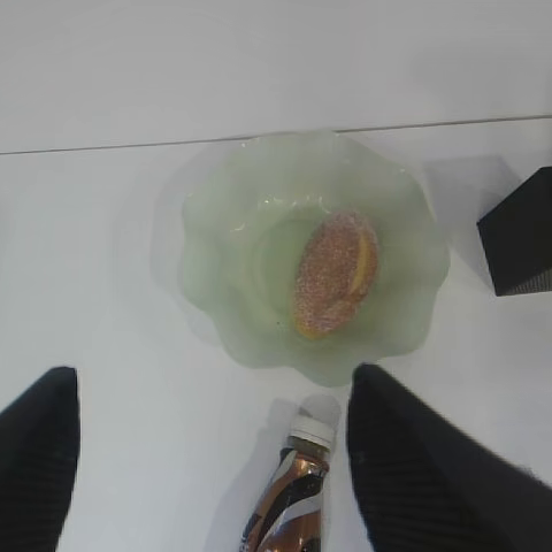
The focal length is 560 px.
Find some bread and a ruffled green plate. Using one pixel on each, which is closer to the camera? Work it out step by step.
Bread: at (336, 273), depth ~ 44.5 cm
Ruffled green plate: at (252, 217), depth ~ 51.9 cm
Comparison: 44.5 < 51.9
Closer to the camera: bread
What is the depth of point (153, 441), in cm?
46.7
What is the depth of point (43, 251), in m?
0.521
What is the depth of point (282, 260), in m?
0.510
